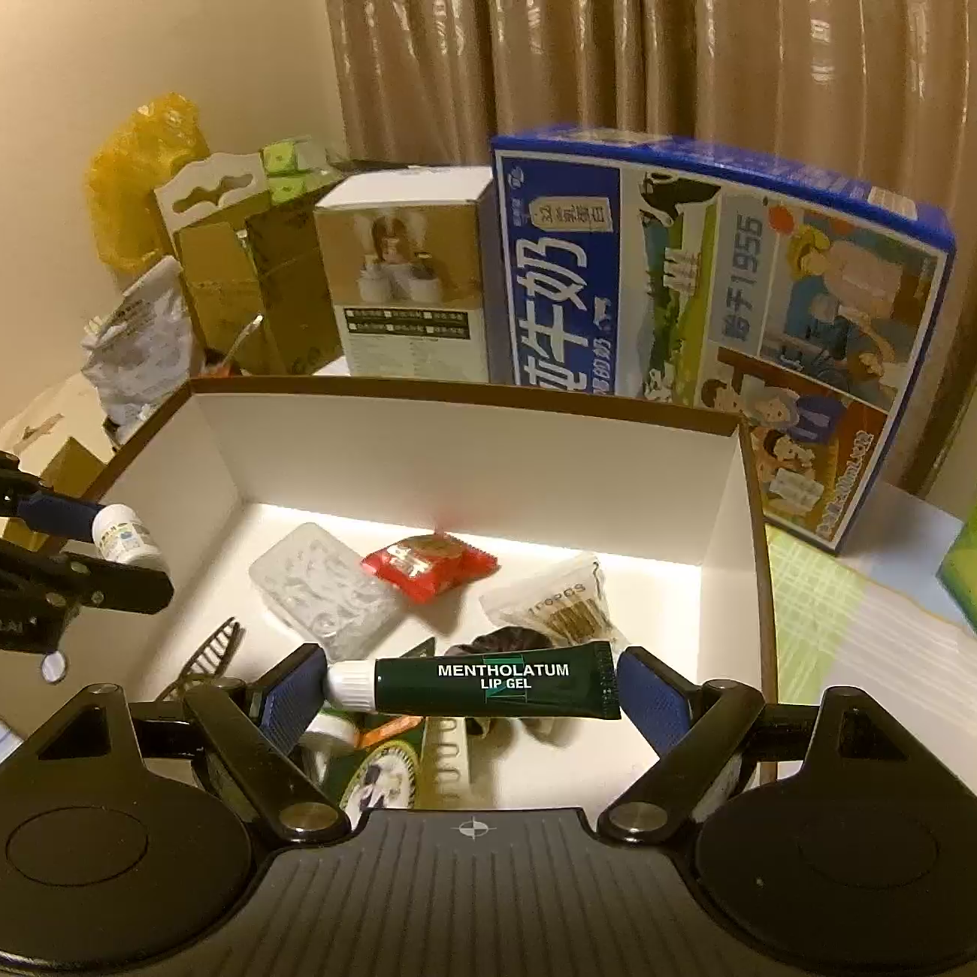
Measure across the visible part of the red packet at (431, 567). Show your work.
True span ≈ 3.6 cm
Opposite edges: (418, 535), (442, 592)
Span in pixels = √((442 - 418)² + (592 - 535)²) = 62 px
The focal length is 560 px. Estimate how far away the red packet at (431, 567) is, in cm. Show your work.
Distance = focal length · true span / span in pixels = 560 · 3.6 / 62 = 32.5 cm
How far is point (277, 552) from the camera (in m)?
0.336
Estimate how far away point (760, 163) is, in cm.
23.3
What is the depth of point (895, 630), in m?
0.278
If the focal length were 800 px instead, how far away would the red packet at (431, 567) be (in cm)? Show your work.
Distance = focal length · true span / span in pixels = 800 · 3.6 / 62 = 46.5 cm
